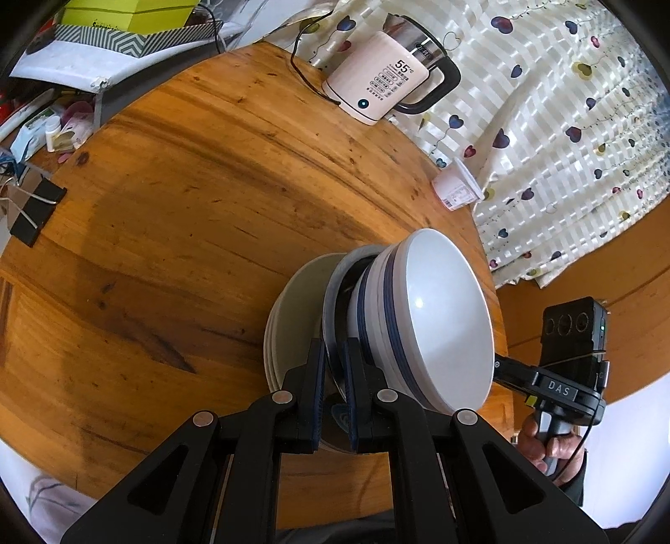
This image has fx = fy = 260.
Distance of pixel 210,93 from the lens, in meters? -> Depth: 0.218 metres.
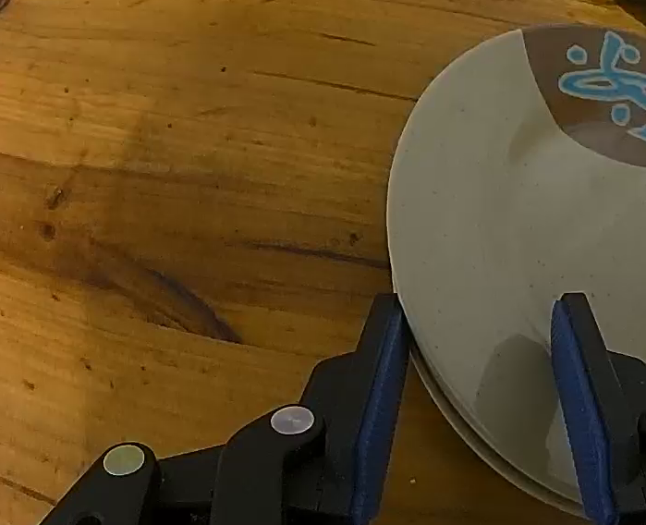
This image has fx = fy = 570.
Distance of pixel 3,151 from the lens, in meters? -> Depth: 0.176 metres.
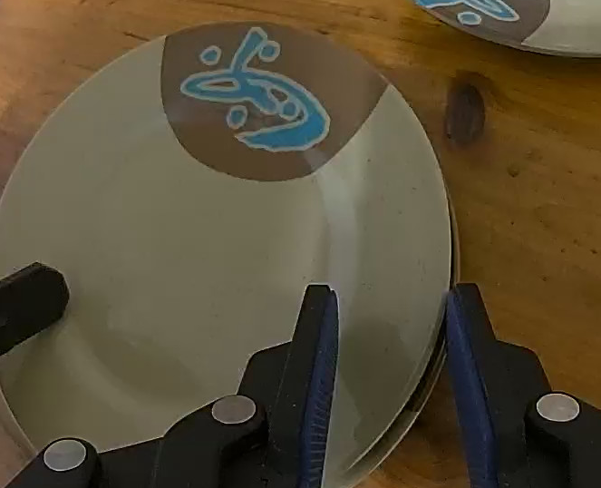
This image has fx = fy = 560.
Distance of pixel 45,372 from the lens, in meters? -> Depth: 0.161 metres.
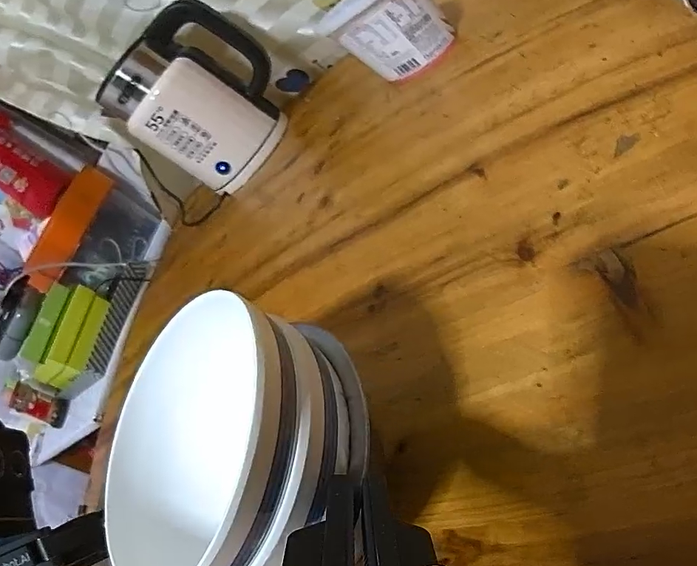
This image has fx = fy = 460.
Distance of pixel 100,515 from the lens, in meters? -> Depth: 0.167 metres.
